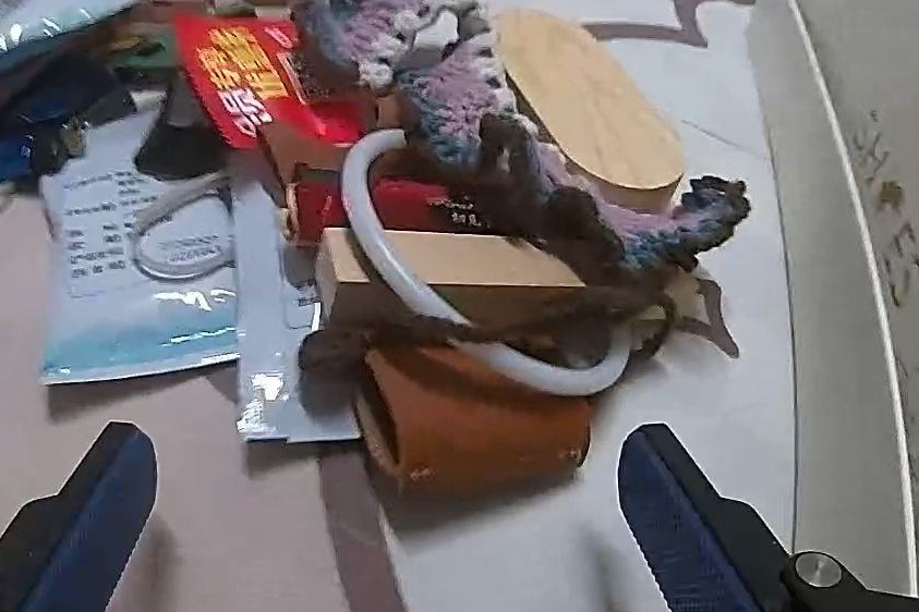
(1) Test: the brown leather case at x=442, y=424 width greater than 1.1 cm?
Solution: yep
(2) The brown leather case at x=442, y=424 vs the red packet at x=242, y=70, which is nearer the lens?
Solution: brown leather case
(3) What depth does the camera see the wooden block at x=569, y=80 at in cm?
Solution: 20
